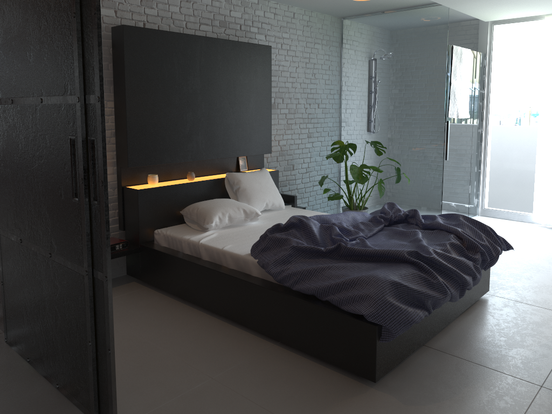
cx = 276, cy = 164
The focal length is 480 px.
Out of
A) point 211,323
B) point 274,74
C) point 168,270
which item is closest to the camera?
point 211,323

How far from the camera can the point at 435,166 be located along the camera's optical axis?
17.7 ft

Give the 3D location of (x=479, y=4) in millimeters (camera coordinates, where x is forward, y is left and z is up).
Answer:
(4920, -2103, 1658)

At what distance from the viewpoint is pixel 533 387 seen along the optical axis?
7.89 feet

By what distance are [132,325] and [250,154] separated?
214 cm

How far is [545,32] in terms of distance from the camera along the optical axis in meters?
5.55

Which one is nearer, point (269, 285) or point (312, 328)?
point (312, 328)

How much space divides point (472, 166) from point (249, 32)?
328 cm

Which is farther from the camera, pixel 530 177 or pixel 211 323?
pixel 530 177

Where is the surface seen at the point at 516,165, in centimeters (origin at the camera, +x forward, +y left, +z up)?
(600, -303, -1)

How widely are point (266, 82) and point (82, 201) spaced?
3113 millimetres

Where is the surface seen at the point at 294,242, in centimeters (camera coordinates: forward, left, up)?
(299, -11, -49)

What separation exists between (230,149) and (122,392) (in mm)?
2572

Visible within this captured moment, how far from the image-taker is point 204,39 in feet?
13.9

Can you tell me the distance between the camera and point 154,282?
368cm

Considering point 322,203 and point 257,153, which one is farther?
point 322,203

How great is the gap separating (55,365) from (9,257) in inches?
27.5

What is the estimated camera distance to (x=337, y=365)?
8.33ft

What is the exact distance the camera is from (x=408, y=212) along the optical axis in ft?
11.8

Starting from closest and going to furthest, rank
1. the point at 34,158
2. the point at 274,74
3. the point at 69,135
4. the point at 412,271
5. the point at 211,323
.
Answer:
the point at 69,135 < the point at 34,158 < the point at 412,271 < the point at 211,323 < the point at 274,74

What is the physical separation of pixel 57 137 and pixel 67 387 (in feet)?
3.95

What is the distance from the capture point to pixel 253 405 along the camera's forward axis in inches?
89.0

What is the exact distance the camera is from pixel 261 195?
4352 millimetres
